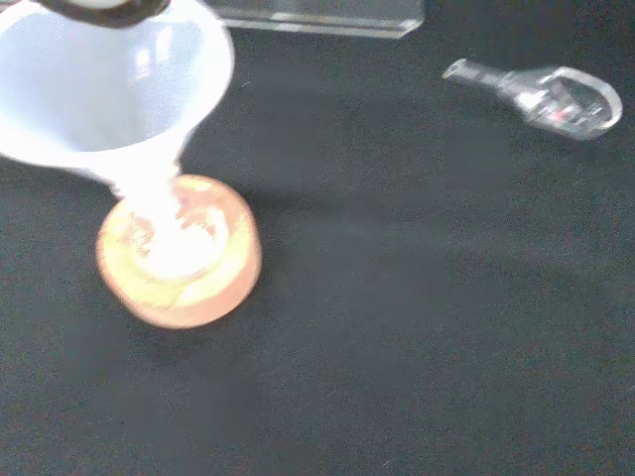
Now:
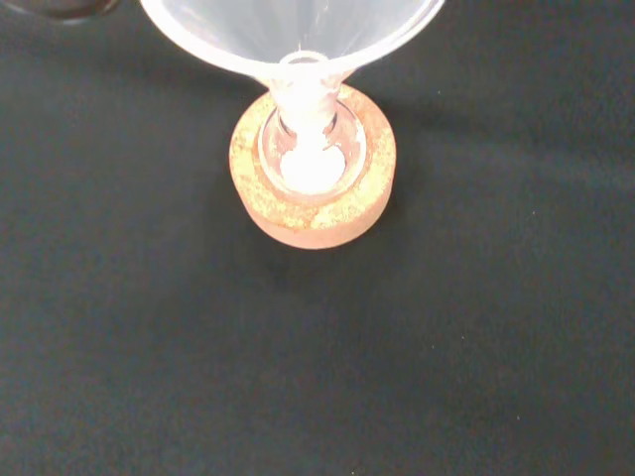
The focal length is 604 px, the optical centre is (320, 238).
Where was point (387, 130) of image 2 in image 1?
[245, 212]
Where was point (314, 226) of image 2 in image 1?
[181, 303]
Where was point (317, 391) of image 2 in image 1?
[194, 461]
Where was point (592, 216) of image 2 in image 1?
[433, 275]
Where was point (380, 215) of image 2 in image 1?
[248, 292]
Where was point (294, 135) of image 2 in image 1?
[148, 222]
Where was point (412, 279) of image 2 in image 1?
[280, 345]
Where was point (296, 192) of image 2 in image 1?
[162, 274]
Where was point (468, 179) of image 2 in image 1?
[325, 252]
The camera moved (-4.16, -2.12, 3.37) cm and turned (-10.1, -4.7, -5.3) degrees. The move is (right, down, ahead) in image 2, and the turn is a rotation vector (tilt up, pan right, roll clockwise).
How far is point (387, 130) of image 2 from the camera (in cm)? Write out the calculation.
In image 1: (245, 212)
Lens distortion: small
With the camera's turn undone = (245, 212) rotated by (10.1, 4.7, 5.3) degrees = (302, 99)
Shift in x = 302 - 387 = -85 px
Pixels from centre = 302 - 320 = -18 px
Depth = (focal length · move right - pixels from centre · move ahead) / shift = (604 · (-4.16) - (-18) · 3.37) / (-85) = (-2512.64 - (-60.66)) / (-85) = -2451.98 / (-85) = 28.8 cm
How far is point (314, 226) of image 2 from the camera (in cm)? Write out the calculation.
In image 1: (181, 303)
Lens distortion: small
With the camera's turn undone = (181, 303) rotated by (10.1, 4.7, 5.3) degrees = (232, 185)
Shift in x = 232 - 314 = -82 px
Pixels from centre = 232 - 320 = -88 px
Depth = (focal length · move right - pixels from centre · move ahead) / shift = (604 · (-4.16) - (-88) · 3.37) / (-82) = (-2512.64 - (-296.56)) / (-82) = -2216.08 / (-82) = 27.0 cm
